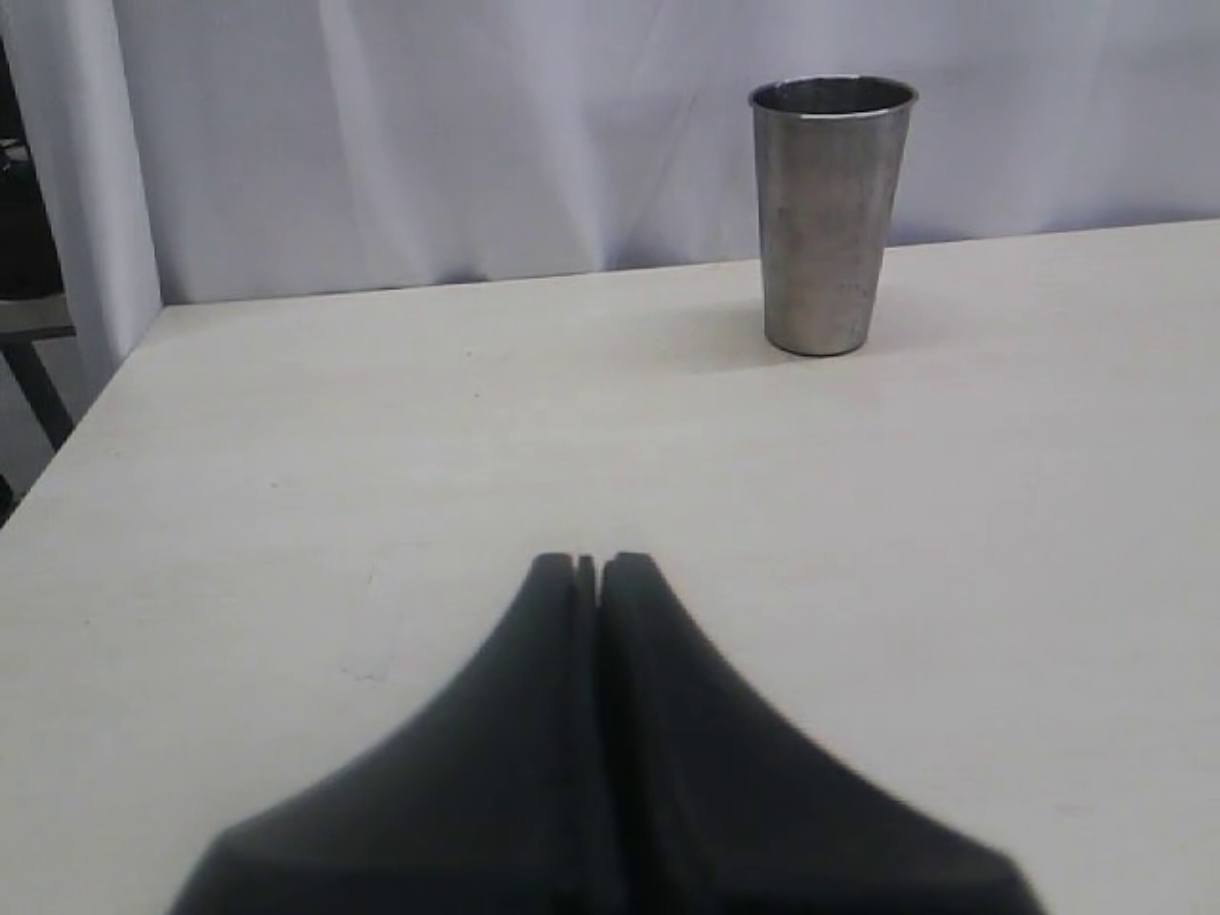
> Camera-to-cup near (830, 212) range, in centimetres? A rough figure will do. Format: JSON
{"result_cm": 50}
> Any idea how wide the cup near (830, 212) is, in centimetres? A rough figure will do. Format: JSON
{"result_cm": 7}
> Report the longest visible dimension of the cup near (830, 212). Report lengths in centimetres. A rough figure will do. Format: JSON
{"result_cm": 16}
